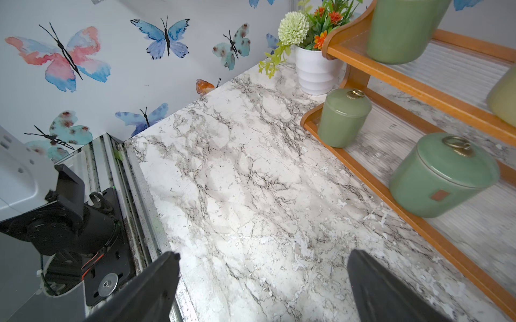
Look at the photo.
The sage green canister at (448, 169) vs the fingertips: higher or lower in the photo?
The sage green canister at (448, 169) is higher in the photo.

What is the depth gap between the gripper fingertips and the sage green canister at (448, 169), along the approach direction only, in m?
The sage green canister at (448, 169) is 0.12 m ahead.

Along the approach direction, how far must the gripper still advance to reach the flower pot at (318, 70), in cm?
Looks like 38 cm.

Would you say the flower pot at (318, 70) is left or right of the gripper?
Confirmed: right.

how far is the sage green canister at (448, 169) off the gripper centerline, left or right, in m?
My estimate is 0.21 m right.

